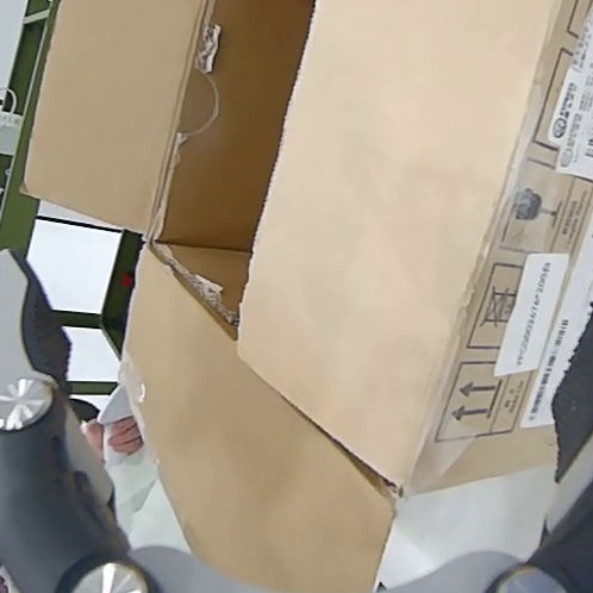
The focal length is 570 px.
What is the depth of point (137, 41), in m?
0.423
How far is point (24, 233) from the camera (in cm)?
91.1
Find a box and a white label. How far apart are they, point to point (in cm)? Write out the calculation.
Box: at (334, 108), depth ≈ 25.0 cm
White label: at (540, 287), depth ≈ 21.6 cm
Gap across the image ≈ 10.9 cm
Depth gap = 25.0 − 21.6 = 3.4 cm
Straight-line distance = √(gap across the image² + depth gap²) = √(10.9² + 3.4²) = 11.4 cm
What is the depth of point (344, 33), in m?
0.249
